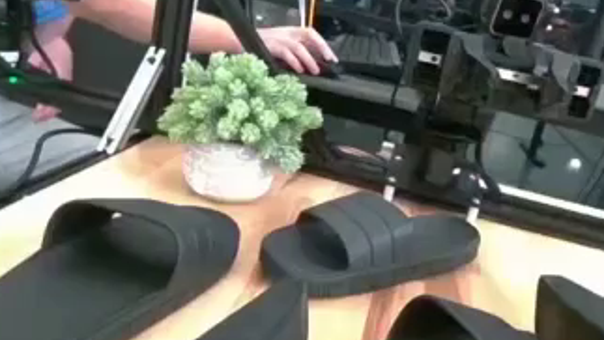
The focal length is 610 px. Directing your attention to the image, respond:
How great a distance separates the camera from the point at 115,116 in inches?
29.38

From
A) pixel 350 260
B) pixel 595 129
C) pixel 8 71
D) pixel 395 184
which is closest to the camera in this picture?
pixel 350 260

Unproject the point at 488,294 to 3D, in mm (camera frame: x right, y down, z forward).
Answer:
(176, 117, 554)

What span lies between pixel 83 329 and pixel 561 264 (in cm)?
51.0

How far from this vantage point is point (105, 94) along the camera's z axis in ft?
2.871

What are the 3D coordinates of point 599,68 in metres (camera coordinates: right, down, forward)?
(0.283, -0.097, 0.555)

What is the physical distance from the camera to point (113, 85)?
898mm

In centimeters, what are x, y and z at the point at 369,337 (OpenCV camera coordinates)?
(5.1, 12.6, 45.0)

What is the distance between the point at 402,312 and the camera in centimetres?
39.8

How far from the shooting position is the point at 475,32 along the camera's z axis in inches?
23.46

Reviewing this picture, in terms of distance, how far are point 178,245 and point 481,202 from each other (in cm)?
46.9

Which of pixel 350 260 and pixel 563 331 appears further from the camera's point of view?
pixel 350 260

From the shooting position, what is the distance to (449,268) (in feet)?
1.884

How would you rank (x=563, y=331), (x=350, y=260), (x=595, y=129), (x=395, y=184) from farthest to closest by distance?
(x=595, y=129), (x=395, y=184), (x=350, y=260), (x=563, y=331)

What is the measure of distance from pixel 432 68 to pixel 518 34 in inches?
3.73

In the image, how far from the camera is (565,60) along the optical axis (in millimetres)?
547

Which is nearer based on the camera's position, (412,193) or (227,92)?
(227,92)

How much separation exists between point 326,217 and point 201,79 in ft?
0.649

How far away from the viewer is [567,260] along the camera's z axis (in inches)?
26.31

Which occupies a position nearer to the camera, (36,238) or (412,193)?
(36,238)

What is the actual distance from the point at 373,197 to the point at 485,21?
21.1cm

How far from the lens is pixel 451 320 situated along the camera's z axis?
37.0 cm

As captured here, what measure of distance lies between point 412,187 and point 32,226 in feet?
1.394
